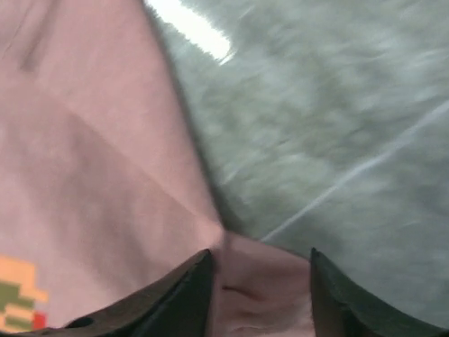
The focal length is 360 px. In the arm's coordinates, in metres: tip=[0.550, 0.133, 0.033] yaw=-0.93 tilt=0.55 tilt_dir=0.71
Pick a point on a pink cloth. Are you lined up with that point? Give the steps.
Pink cloth: at (94, 198)
Going straight down, the gripper lands at: (261, 248)
Error right in the picture ≈ -0.073 m
Error up in the picture ≈ 0.022 m
Picture right, in the arm's axes = (cos(yaw), sin(yaw)) = (cos(-0.93), sin(-0.93)) = (0.598, -0.802)
Picture up, in the arm's axes = (-sin(yaw), cos(yaw)) = (0.802, 0.598)
Move = error right · picture right + error up · picture up = -0.073 · (0.598, -0.802) + 0.022 · (0.802, 0.598) = (-0.026, 0.072) m
Target = tip + move = (0.550, 0.133) + (-0.026, 0.072) = (0.524, 0.205) m
Length of the move = √((-0.026)² + 0.072²) = 0.077 m
Lined up (within 0.02 m)? 0.077 ≥ 0.02, so no
